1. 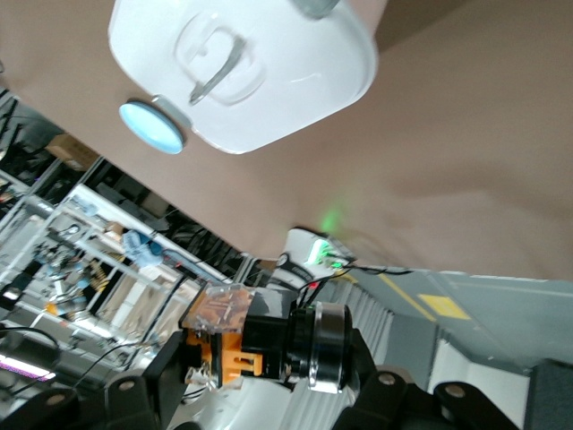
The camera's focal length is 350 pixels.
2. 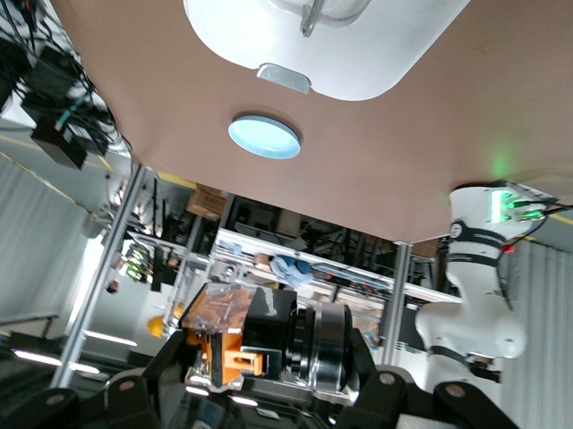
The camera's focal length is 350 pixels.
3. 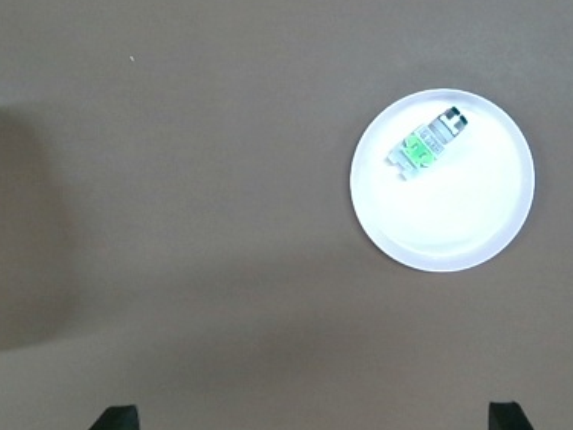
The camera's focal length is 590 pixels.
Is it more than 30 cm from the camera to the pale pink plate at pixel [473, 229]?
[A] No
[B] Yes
B
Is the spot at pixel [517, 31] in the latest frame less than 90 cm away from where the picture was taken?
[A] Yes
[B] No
A
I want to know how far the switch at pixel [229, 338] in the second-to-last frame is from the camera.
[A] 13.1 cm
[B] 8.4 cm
A
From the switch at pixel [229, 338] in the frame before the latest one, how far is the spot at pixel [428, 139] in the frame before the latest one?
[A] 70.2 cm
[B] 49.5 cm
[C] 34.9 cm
A
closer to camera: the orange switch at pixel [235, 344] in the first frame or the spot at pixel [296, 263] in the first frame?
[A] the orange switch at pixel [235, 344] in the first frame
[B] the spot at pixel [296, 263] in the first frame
A
